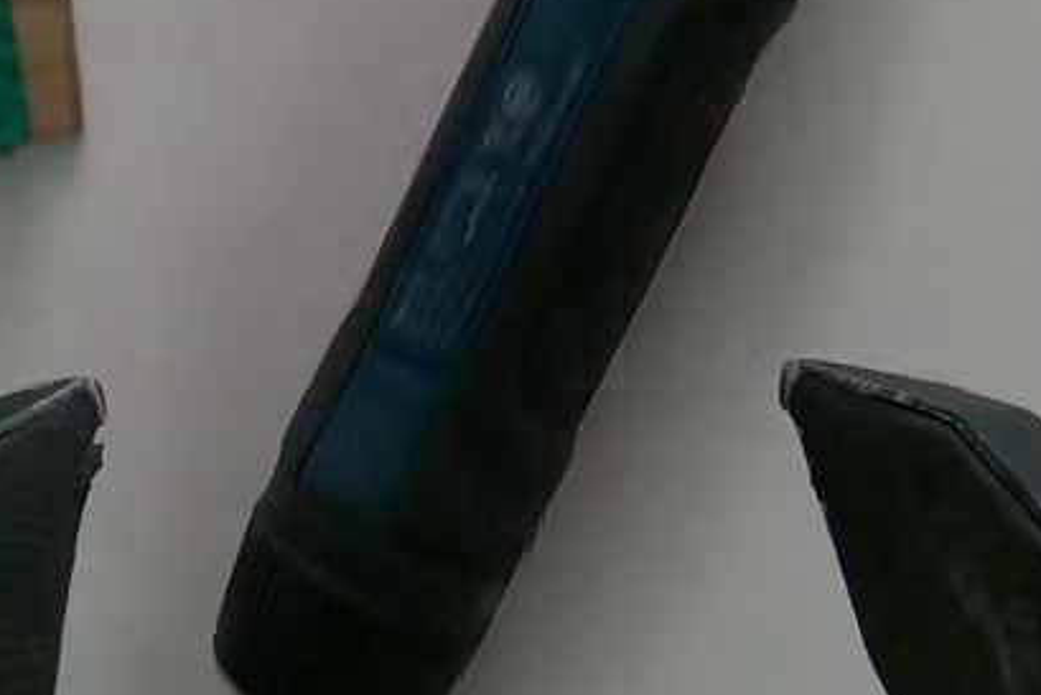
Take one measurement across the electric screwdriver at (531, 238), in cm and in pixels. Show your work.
Physical size ≈ 3.6 cm
Edges: (412, 181), (644, 292)
Apparent size = √((644 - 412)² + (292 - 181)²) = 257 px
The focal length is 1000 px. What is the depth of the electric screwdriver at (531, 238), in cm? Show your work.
Distance from the camera = focal length × physical size / apparent size = 1000 × 3.6 / 257 = 14.0 cm
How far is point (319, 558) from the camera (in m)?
0.136
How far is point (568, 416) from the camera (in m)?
0.138
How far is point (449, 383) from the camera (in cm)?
13.2
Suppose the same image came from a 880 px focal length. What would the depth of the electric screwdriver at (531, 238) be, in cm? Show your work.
Distance from the camera = focal length × physical size / apparent size = 880 × 3.6 / 257 = 12.3 cm
